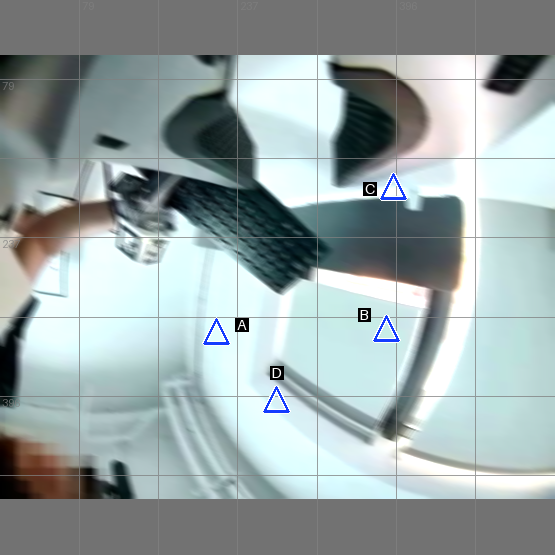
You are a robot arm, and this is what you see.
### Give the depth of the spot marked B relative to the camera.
about 52.9 cm

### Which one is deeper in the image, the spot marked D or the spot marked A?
the spot marked A

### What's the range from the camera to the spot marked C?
about 30.5 cm

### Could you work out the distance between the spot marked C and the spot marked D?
about 106.7 cm

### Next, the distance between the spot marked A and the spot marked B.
about 123.6 cm

